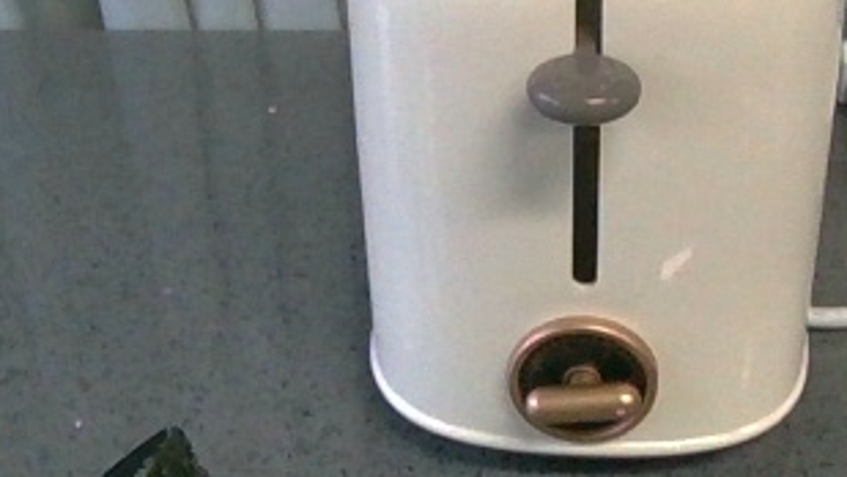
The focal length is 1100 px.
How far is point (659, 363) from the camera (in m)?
0.286
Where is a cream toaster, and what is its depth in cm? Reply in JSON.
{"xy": [598, 42], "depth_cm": 24.4}
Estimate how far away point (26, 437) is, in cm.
32.9
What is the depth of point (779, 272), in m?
0.283
